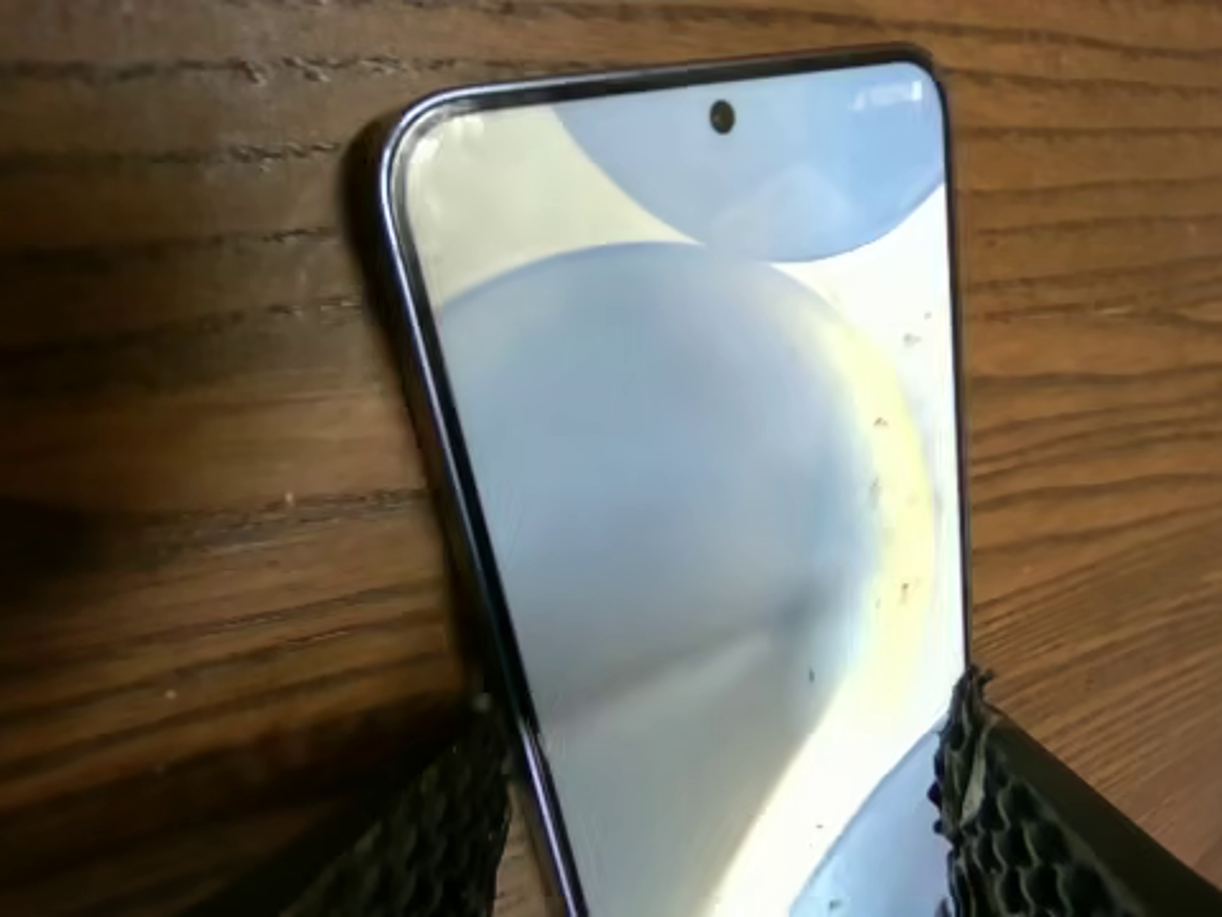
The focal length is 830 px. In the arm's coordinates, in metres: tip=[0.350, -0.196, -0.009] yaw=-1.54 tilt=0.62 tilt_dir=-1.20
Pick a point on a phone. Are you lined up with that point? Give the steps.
Phone: pixel (663, 253)
Spot straight below the gripper: (656, 728)
Error right in the picture: about 0.001 m
Error up in the picture: about 0.056 m
Picture right, in the arm's axes = (cos(yaw), sin(yaw)) = (cos(-1.54), sin(-1.54)) = (0.031, -1.000)
Picture up, in the arm's axes = (-sin(yaw), cos(yaw)) = (1.000, 0.031)
Move = error right * picture right + error up * picture up = 0.001 * (0.031, -1.000) + 0.056 * (1.000, 0.031) = (0.056, 0.001) m
New position = tip + move = (0.350, -0.196) + (0.056, 0.001) = (0.406, -0.195) m
Length of the move = sqrt(0.056^2 + 0.001^2) = 0.056 m
Lined up (within 0.02 m)? 0.056 >= 0.02, so no
